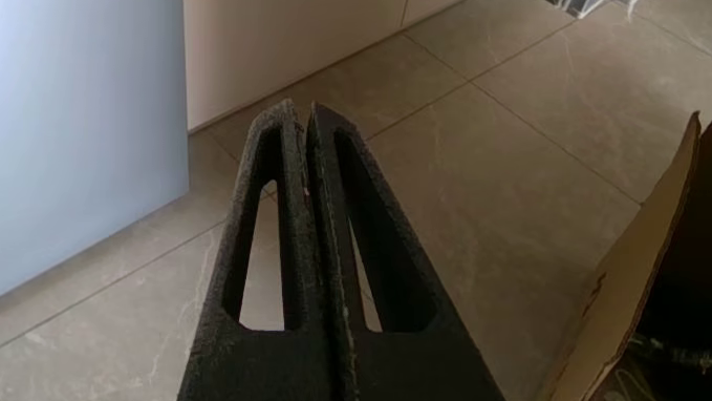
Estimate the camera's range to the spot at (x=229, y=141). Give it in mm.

around 1372 mm

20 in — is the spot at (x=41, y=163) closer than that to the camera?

nope

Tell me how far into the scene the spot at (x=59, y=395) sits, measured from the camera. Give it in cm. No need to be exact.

around 102 cm

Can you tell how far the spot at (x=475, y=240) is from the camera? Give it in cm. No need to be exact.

around 135 cm

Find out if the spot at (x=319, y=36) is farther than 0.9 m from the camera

yep

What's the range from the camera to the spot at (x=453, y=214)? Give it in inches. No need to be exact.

around 54 in

